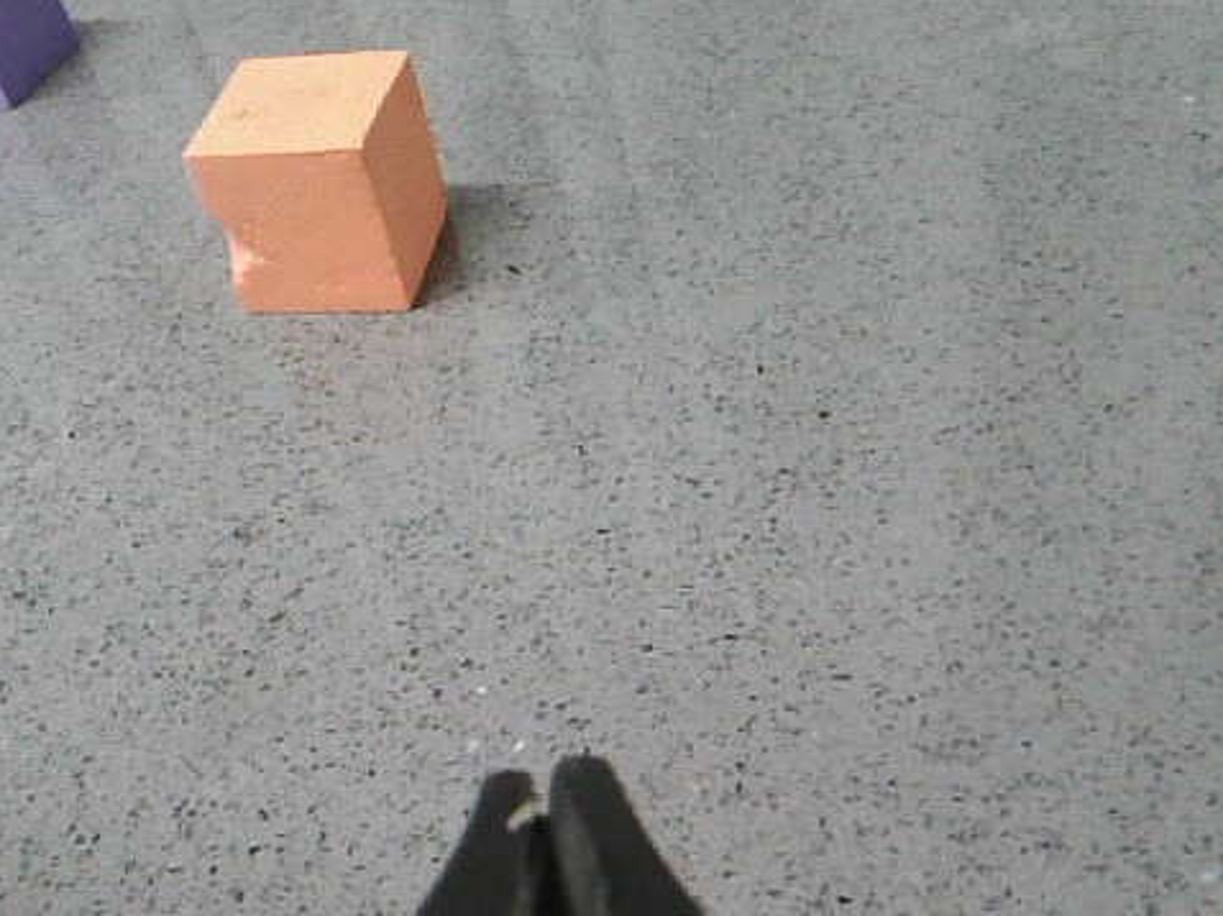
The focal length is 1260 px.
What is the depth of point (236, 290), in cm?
44.6
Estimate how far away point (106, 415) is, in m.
0.408
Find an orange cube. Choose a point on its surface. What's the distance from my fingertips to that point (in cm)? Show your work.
Where the fingertips would meet: pixel (574, 863), depth ≈ 11.7 cm
Orange cube: pixel (313, 165), depth ≈ 38.4 cm
Forward = object depth - fingertip depth = 38.4 - 11.7 = 26.7 cm
Right of the fingertips ≈ -7.2 cm
Down from the fingertips ≈ -13.9 cm
Straight-line distance = √(forward² + right² + down²) = √(26.7² + (-7.2)² + (-13.9)²) = 31.0 cm
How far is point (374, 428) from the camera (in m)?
0.384
